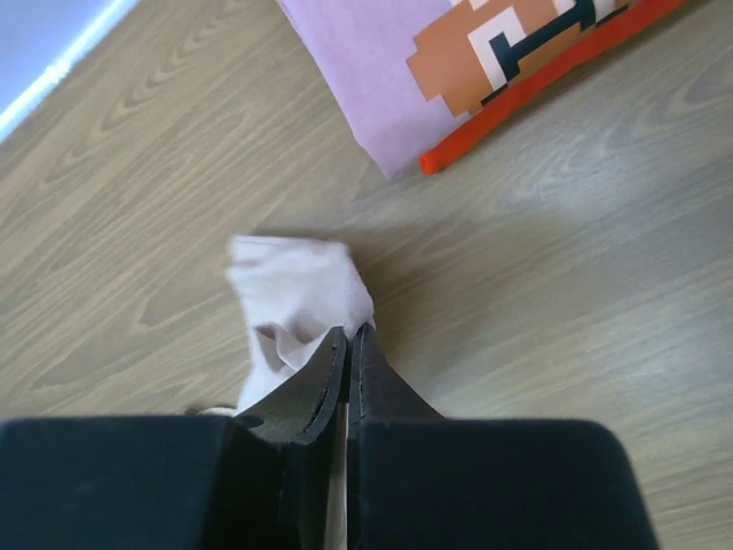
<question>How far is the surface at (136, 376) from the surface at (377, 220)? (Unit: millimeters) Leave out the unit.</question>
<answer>283</answer>
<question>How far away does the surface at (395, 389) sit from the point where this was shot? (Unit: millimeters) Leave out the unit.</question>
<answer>91</answer>
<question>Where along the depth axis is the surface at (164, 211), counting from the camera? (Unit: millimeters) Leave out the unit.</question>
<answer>395</answer>
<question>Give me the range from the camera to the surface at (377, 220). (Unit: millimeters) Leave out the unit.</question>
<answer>327</answer>
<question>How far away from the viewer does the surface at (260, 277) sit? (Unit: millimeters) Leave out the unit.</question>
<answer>348</answer>
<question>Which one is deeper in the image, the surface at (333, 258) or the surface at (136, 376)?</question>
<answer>surface at (136, 376)</answer>
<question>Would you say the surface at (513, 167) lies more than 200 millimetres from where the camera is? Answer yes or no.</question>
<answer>yes</answer>
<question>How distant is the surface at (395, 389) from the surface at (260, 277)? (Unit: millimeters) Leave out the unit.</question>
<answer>272</answer>
